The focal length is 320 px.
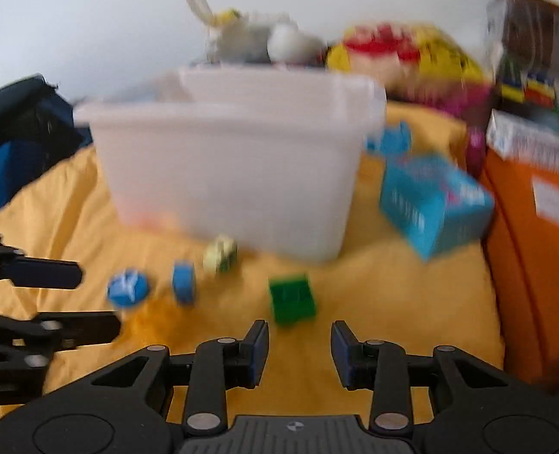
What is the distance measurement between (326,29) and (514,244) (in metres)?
0.590

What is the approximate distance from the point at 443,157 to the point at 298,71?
0.638 feet

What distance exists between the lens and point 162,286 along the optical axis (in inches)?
10.32

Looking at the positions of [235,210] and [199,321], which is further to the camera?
[235,210]

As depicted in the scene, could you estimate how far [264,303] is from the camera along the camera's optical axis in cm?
25.0

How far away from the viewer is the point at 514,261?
23.9 centimetres

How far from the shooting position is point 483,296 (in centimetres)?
23.7

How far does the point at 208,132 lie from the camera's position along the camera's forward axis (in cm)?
22.6

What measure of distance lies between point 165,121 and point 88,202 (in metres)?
0.208

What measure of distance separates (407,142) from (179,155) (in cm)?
18.4

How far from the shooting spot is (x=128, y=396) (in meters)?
0.060

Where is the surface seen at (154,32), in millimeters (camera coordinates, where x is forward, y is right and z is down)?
(729, -355, -548)

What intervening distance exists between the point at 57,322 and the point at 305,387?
0.504 ft

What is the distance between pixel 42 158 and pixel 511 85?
1067mm

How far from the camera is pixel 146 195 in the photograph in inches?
11.38

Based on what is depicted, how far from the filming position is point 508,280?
241 millimetres

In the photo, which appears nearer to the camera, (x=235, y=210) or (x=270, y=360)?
(x=270, y=360)

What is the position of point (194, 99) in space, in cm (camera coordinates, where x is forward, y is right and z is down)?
(38.2, -11.1, -16.6)

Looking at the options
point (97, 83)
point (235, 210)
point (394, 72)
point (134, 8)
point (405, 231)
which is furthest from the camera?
point (97, 83)

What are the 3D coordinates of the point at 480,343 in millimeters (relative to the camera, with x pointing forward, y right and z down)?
(198, 154, 87)

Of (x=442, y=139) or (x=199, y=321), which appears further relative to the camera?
(x=442, y=139)

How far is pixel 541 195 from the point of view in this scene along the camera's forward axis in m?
0.220

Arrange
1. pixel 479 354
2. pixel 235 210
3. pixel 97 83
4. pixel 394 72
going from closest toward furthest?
pixel 479 354, pixel 235 210, pixel 394 72, pixel 97 83
